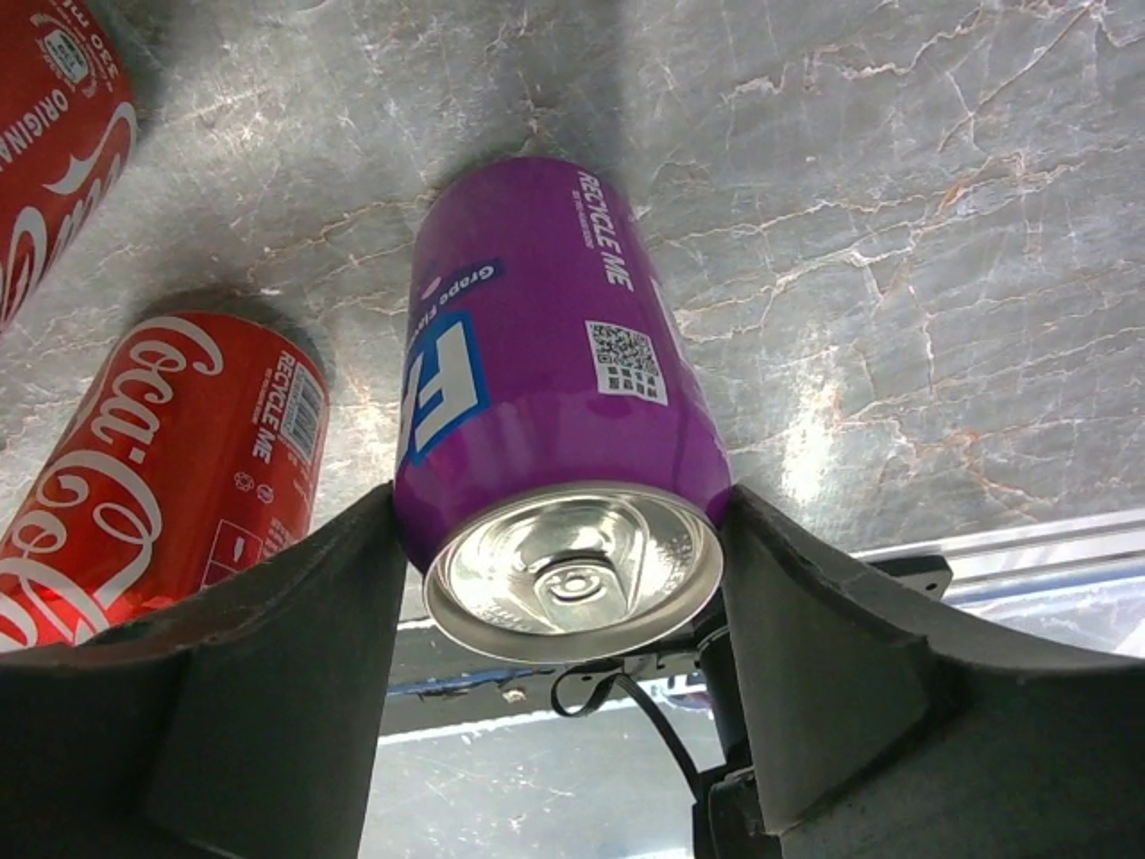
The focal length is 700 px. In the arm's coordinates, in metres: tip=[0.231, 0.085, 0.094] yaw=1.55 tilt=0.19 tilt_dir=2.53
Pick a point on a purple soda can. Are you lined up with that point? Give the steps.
Purple soda can: at (555, 358)
Where the gripper would land: (563, 510)
Gap right in the image: about -0.002 m
Gap up in the image: about 0.042 m
Image right, in the arm's axes = (cos(yaw), sin(yaw)) = (cos(1.55), sin(1.55)) = (0.021, 1.000)
Image up, in the arm's axes = (-sin(yaw), cos(yaw)) = (-1.000, 0.021)
Move = gap right * image right + gap up * image up = -0.002 * (0.021, 1.000) + 0.042 * (-1.000, 0.021) = (-0.042, -0.001) m
New position = tip + move = (0.231, 0.085) + (-0.042, -0.001) = (0.189, 0.084) m
Length of the move = sqrt((-0.042)^2 + (-0.001)^2) = 0.042 m
Lined up (within 0.02 m)? 0.042 >= 0.02, so no
